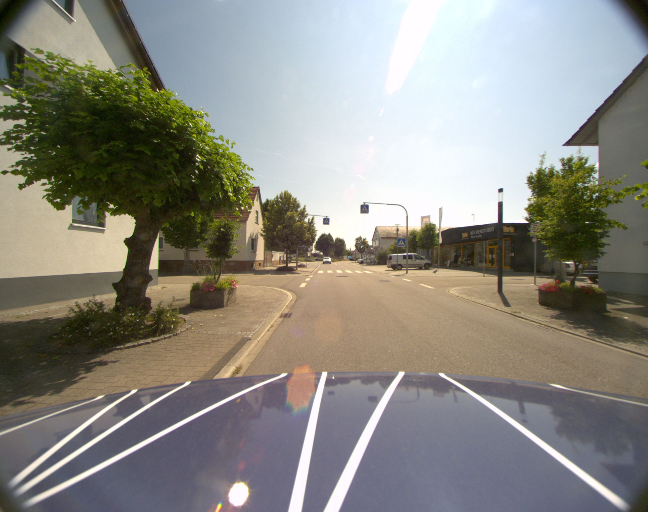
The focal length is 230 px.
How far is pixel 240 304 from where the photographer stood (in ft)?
25.5

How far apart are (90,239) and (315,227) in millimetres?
18541

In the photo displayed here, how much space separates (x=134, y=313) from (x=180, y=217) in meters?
2.12

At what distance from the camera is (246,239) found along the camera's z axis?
797 inches

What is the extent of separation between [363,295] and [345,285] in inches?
142

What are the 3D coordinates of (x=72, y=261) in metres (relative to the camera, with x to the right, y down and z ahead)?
(-7.13, 0.09, 6.41)

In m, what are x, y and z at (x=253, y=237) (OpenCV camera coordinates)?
(-6.91, -1.98, 21.82)

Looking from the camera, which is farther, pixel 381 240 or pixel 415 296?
pixel 381 240

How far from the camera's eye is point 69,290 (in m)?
6.35

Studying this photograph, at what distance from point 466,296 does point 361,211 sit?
12.9m

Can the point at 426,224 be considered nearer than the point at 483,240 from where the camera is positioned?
No

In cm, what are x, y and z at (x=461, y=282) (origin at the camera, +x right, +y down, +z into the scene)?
(892, 155, 1494)

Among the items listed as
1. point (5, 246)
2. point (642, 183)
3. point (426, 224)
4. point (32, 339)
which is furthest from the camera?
point (426, 224)

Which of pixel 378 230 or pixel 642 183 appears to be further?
pixel 378 230

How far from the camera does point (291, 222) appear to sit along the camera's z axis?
21.2 meters

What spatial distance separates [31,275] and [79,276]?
1.07m

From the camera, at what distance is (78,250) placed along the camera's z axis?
21.6 feet

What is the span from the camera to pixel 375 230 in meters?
73.4

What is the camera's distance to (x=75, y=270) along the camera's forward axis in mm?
6502

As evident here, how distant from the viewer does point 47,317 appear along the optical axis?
5669mm

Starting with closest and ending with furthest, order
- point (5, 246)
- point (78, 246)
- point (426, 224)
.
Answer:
point (5, 246), point (78, 246), point (426, 224)

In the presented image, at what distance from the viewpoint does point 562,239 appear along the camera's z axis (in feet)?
22.3

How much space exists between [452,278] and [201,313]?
17424 millimetres
